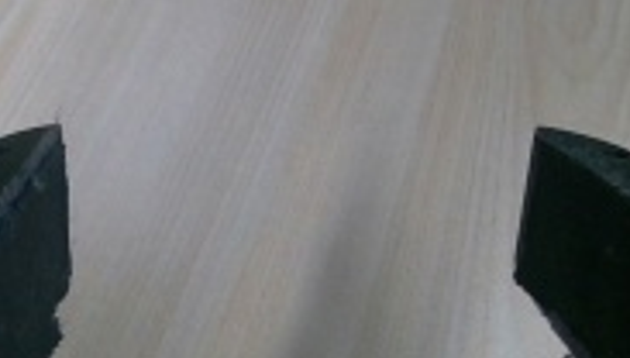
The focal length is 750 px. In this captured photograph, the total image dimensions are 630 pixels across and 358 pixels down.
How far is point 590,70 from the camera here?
0.21 m

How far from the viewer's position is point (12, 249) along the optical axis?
3.10 inches

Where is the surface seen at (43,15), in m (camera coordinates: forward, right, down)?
(0.208, -0.079, -0.048)

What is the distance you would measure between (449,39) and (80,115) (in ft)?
0.34

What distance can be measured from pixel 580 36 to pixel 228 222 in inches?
4.40

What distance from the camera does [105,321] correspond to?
16.8cm

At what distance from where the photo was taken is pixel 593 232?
9.2 cm

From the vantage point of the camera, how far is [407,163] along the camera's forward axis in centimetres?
19.1

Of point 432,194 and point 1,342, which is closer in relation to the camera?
point 1,342

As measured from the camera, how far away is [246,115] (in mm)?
196

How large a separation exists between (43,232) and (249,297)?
87 mm

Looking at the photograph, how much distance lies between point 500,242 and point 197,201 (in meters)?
0.07

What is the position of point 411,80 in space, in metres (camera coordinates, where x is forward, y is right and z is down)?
(0.204, 0.025, -0.027)

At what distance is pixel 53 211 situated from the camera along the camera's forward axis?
9.5 cm

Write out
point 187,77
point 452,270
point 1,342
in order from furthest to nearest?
1. point 187,77
2. point 452,270
3. point 1,342

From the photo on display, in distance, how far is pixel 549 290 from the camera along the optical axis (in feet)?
0.34

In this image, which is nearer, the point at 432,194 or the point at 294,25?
the point at 432,194

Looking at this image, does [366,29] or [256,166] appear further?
[366,29]

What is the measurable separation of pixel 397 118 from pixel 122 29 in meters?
0.08

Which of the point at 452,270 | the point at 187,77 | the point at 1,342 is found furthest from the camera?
the point at 187,77

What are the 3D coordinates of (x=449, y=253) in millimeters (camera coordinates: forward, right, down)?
(181, 31, 17)

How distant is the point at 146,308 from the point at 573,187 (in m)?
0.11

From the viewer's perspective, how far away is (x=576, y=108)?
0.20 metres
